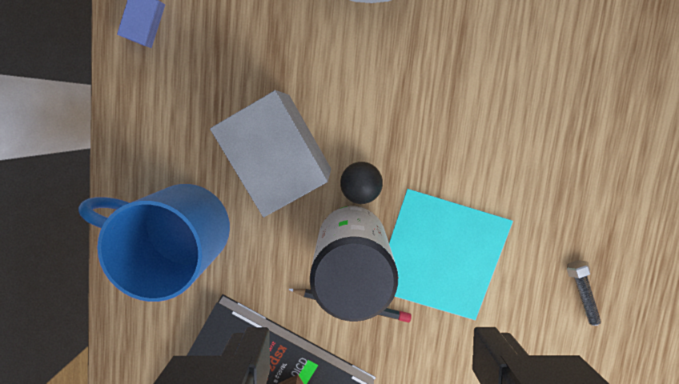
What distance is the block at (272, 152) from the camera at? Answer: 35.4 centimeters or so.
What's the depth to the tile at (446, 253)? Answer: Roughly 45.2 centimeters from the viewpoint.
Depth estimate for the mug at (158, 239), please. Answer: It's about 45.4 centimeters away.
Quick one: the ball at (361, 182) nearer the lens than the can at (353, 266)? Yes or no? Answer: No
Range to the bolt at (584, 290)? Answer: Estimated at 44.6 centimeters.
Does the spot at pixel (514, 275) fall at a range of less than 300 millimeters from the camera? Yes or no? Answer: No
